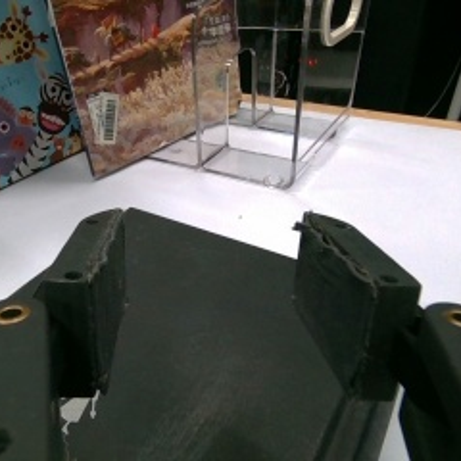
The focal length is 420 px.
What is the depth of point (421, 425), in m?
0.066
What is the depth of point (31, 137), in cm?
35.7
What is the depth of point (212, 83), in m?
0.334
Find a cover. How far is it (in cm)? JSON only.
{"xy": [125, 37], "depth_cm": 32.9}
